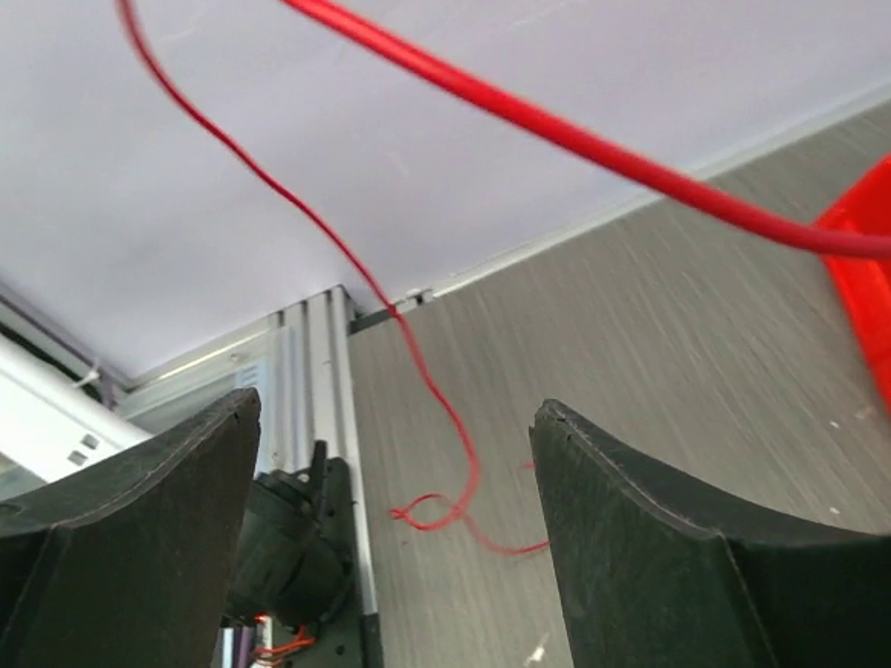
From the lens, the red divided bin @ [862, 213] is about 39.1 cm away.
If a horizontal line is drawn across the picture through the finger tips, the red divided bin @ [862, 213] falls above it.
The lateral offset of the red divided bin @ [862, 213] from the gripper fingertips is 30.4 cm right.
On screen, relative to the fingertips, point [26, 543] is lower.
